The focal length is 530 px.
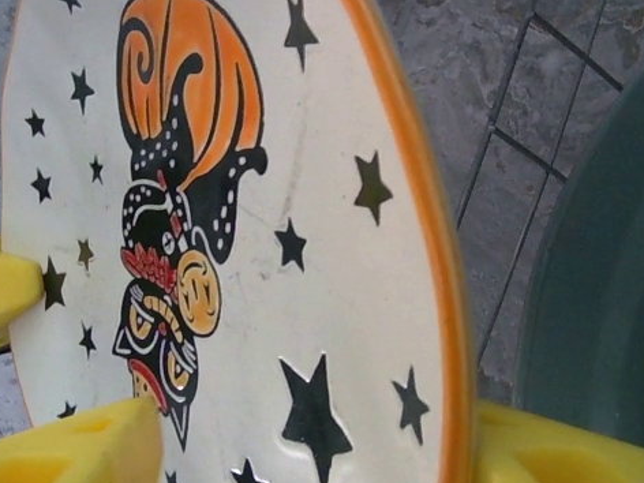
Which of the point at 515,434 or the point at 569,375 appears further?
the point at 569,375

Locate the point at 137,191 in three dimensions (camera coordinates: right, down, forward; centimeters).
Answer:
(-5.7, -1.5, 16.1)

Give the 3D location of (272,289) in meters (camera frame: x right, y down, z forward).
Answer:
(-0.010, 0.010, 0.109)

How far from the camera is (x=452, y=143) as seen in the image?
46.8 cm

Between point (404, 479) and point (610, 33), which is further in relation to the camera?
point (610, 33)

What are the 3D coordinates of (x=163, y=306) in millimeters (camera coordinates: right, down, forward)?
(-47, 19, 157)

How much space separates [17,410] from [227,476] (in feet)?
2.425

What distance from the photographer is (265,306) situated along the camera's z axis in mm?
112

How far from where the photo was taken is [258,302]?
0.114 meters

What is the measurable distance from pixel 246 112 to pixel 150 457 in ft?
0.219

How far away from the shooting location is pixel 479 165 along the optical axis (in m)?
0.441

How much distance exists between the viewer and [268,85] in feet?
0.324

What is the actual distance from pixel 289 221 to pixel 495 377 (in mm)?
323

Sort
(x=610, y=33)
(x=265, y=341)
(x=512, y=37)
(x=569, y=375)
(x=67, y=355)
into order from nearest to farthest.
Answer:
1. (x=265, y=341)
2. (x=569, y=375)
3. (x=67, y=355)
4. (x=610, y=33)
5. (x=512, y=37)

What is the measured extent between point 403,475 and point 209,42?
3.71 inches

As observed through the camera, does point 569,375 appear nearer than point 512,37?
Yes

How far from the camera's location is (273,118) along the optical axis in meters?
0.099

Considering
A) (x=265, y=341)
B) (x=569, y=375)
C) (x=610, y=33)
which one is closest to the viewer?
(x=265, y=341)

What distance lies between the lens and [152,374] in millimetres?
166

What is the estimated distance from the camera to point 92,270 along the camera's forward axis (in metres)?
0.192

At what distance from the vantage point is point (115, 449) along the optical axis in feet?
0.234

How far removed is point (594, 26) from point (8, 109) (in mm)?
405

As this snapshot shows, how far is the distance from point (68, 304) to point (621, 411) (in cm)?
19.1
